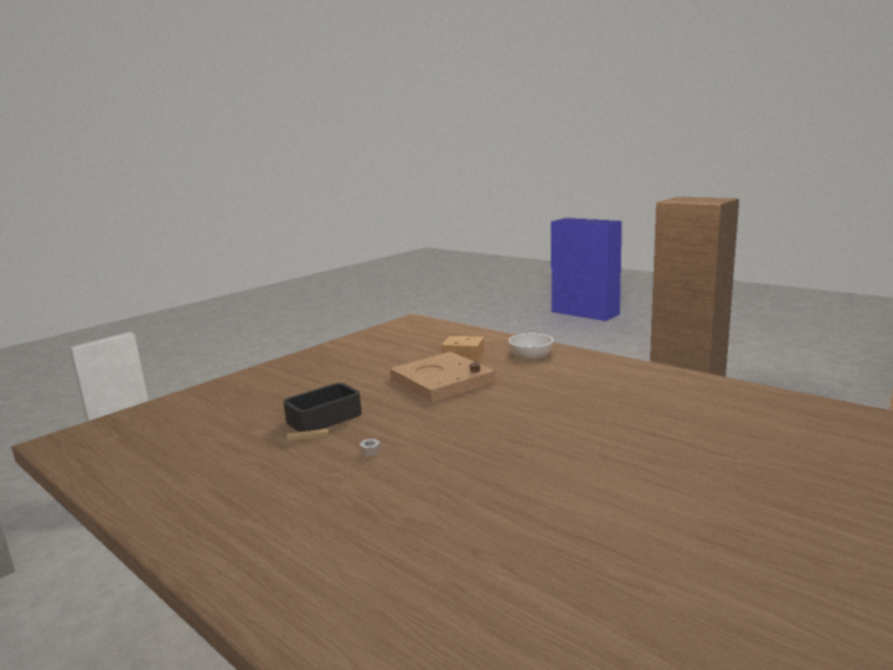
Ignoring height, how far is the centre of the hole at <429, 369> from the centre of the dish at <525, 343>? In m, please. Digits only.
0.23
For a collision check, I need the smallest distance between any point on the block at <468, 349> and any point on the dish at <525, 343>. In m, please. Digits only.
0.05
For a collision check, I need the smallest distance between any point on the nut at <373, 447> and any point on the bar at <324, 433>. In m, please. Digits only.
0.08
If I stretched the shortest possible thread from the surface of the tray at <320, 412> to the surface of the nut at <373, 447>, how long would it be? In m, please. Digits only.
0.10
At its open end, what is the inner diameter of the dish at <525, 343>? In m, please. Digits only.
0.08
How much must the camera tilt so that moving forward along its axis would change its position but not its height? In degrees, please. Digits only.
17
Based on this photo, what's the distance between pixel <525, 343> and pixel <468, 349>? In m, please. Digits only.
0.13
